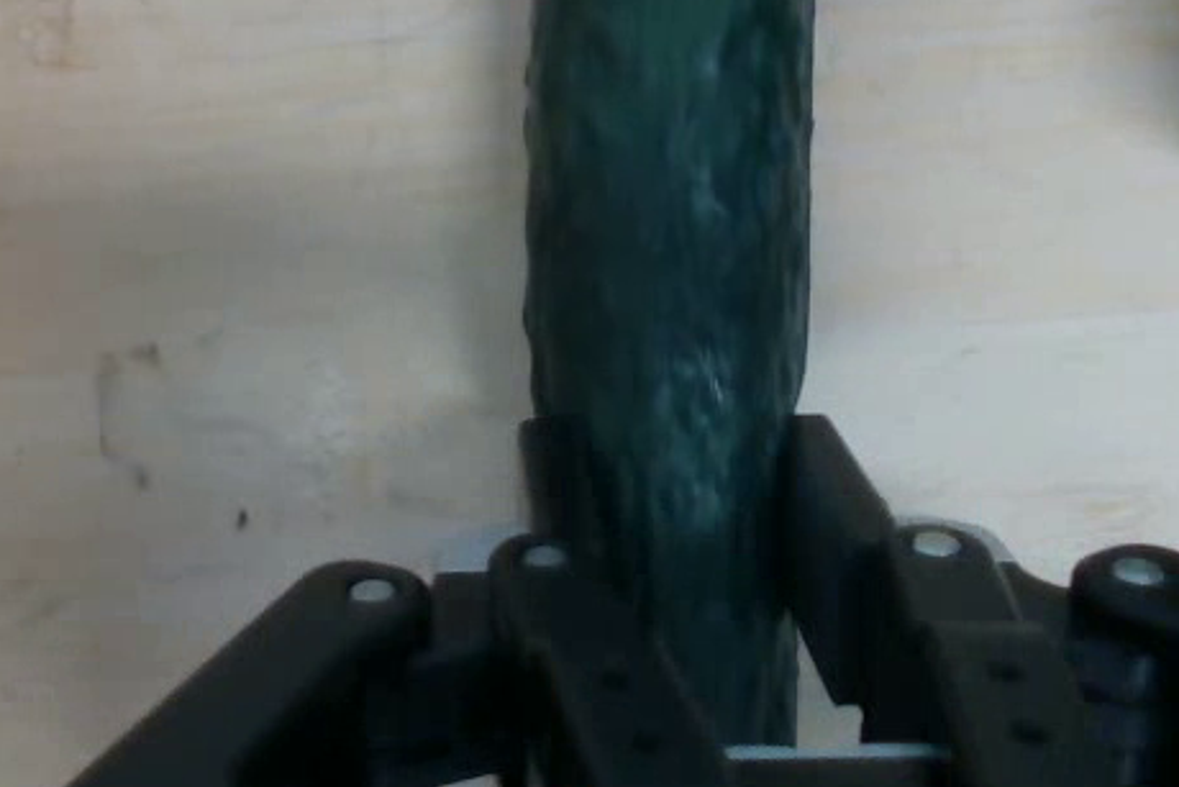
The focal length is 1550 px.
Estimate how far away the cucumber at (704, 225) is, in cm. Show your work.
Physical size: about 3.5 cm
Edge pixels: (528, 219), (809, 230)
Size in pixels = sqrt((809 - 528)^2 + (230 - 219)^2) = 281 px
Depth = focal length * physical size / size in pixels = 1550 * 3.5 / 281 = 19.3 cm
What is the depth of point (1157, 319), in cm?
21.6
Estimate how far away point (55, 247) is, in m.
0.24
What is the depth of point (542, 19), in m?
0.20
